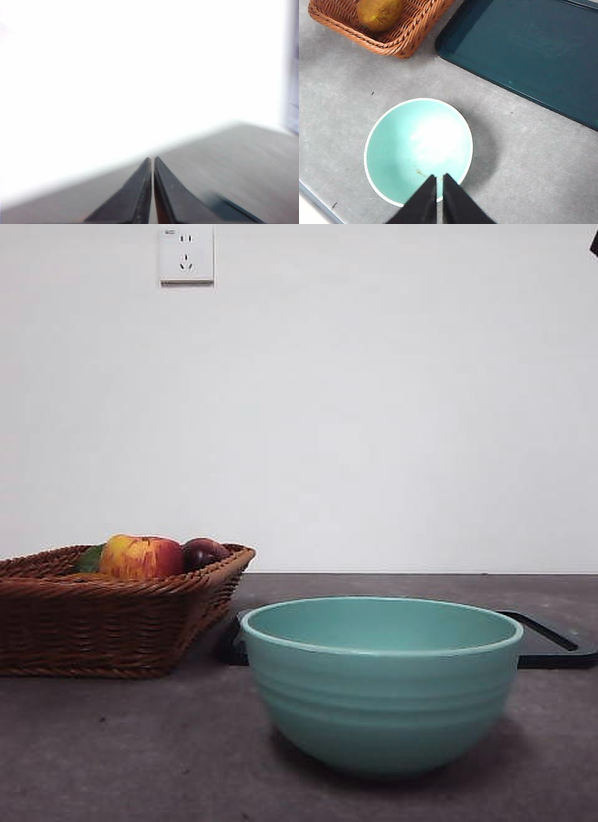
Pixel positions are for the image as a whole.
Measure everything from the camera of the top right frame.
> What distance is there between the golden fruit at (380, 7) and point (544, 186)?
316 millimetres
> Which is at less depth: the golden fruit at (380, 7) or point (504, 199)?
Point (504, 199)
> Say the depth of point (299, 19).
496 millimetres
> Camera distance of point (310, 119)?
403 millimetres
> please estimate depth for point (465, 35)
403 millimetres
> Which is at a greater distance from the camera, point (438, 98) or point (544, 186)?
Point (438, 98)
